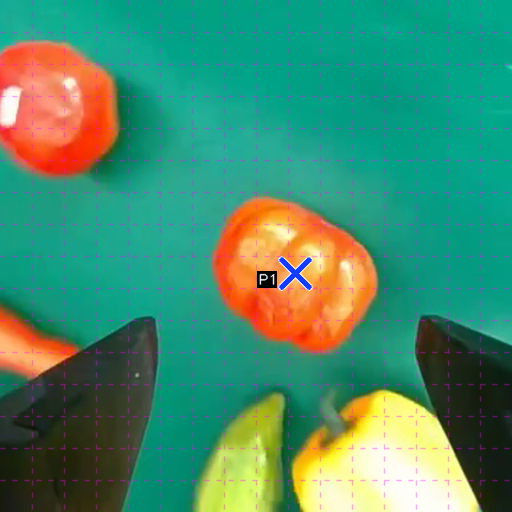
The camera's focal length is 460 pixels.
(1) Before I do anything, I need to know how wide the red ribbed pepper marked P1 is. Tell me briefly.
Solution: Just about 3.0 inches.
